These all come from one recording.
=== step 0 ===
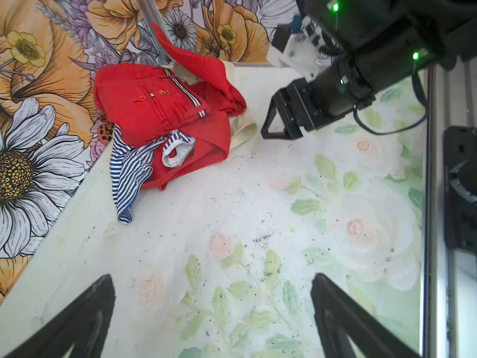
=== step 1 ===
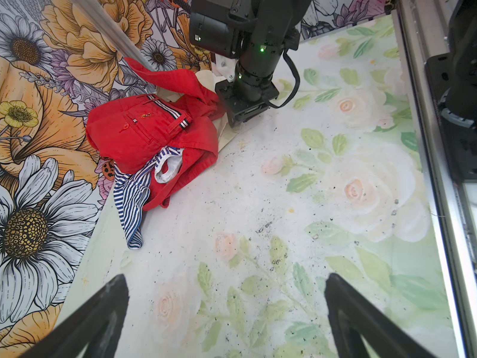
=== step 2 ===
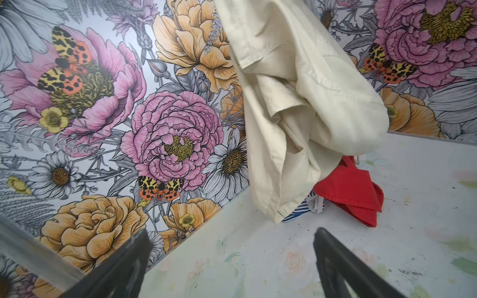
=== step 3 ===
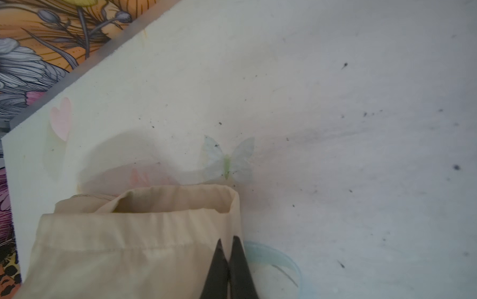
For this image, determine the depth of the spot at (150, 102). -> The estimated depth of the spot at (150, 102) from the camera is 15.9 centimeters.
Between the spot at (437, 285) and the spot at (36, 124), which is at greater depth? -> In terms of distance to the camera, between the spot at (437, 285) and the spot at (36, 124) the larger belongs to the spot at (36, 124).
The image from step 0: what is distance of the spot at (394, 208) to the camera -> The distance from the camera to the spot at (394, 208) is 35.1 centimeters.
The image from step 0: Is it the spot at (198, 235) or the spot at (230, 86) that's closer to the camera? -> Checking the spot at (198, 235) against the spot at (230, 86), the one with less depth is the spot at (198, 235).
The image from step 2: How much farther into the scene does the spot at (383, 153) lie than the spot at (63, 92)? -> How much farther the spot at (383, 153) is than the spot at (63, 92) from the camera: 11.3 centimeters.
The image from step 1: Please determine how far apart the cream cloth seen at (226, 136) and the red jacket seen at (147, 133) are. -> The vector from the cream cloth seen at (226, 136) to the red jacket seen at (147, 133) has a length of 17.1 centimeters.
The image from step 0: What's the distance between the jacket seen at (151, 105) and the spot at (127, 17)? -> The vector from the jacket seen at (151, 105) to the spot at (127, 17) has a length of 36.8 centimeters.
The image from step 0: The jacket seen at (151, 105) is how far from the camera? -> Relative to the camera, the jacket seen at (151, 105) sits at a depth of 38.9 centimeters.
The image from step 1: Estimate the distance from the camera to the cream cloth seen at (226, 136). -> From the lens, the cream cloth seen at (226, 136) is about 45.7 centimeters away.
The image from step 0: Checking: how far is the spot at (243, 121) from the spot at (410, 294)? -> Straight-line distance, the spot at (243, 121) to the spot at (410, 294): 37.2 centimeters.
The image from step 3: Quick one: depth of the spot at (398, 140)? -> Looking through the camera, the spot at (398, 140) is about 9.8 centimeters away.
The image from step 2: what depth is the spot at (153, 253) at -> The camera is separated from the spot at (153, 253) by 65.0 centimeters.
